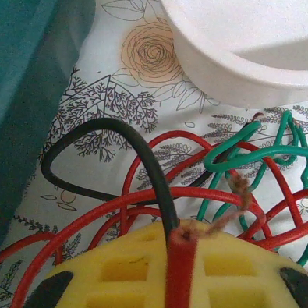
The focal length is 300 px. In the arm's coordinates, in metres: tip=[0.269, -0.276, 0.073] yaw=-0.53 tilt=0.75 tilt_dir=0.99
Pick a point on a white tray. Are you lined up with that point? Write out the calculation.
White tray: at (269, 16)
Where the gripper would land, going straight down: (170, 230)
Gap right in the image ≈ 0.059 m
Gap up in the image ≈ 0.118 m
Image right, in the arm's axes = (cos(yaw), sin(yaw)) = (cos(-0.53), sin(-0.53)) = (0.863, -0.506)
Image up, in the arm's axes = (-sin(yaw), cos(yaw)) = (0.506, 0.863)
Move = gap right × image right + gap up × image up = 0.059 × (0.863, -0.506) + 0.118 × (0.506, 0.863) = (0.111, 0.072) m
New position = tip + move = (0.269, -0.276) + (0.111, 0.072) = (0.380, -0.204) m
Distance to move = √(0.111² + 0.072²) = 0.132 m
Lined up (within 0.02 m)? 0.132 ≥ 0.02, so no
